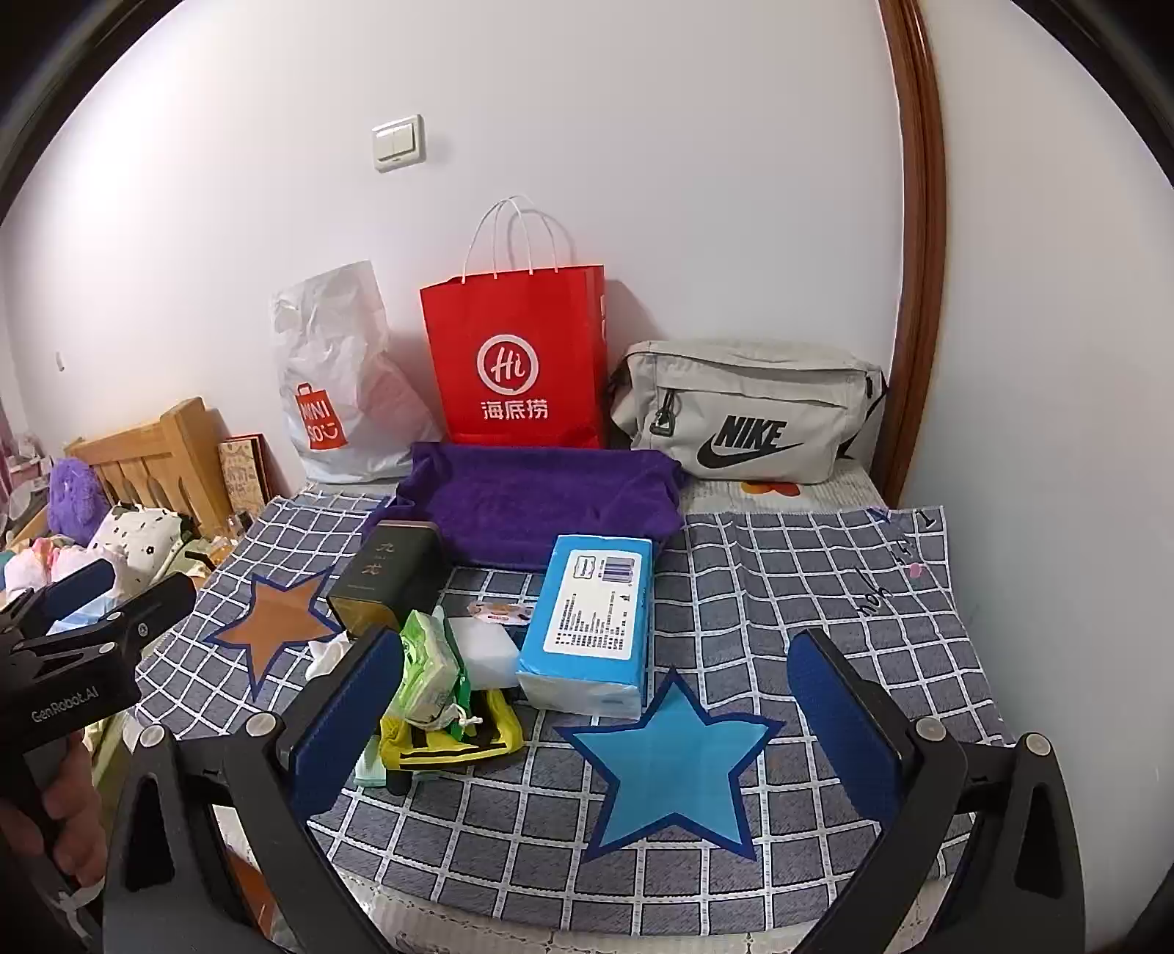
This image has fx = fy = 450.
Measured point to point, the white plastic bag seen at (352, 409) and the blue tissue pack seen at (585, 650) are 453 mm apart.
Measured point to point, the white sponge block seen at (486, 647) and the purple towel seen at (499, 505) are 272 mm apart.
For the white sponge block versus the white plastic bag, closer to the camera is the white sponge block.
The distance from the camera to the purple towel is 573 mm.
